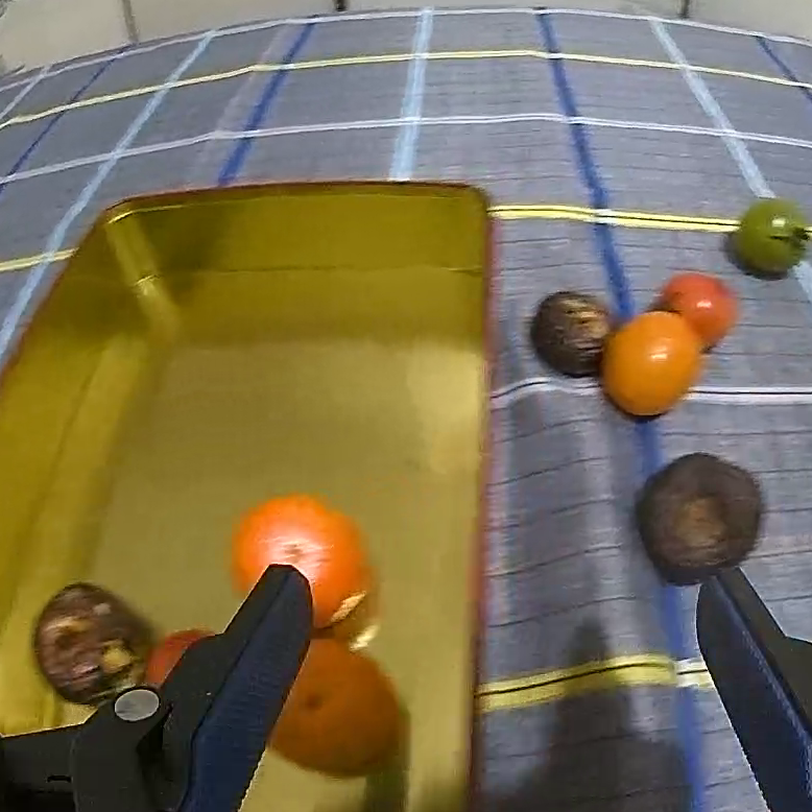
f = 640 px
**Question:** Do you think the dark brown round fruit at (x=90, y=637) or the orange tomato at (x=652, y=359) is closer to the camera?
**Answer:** That's the dark brown round fruit.

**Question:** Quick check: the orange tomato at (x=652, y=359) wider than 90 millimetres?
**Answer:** nope

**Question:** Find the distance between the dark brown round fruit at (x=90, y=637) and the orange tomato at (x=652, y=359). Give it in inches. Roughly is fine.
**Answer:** Around 8 inches.

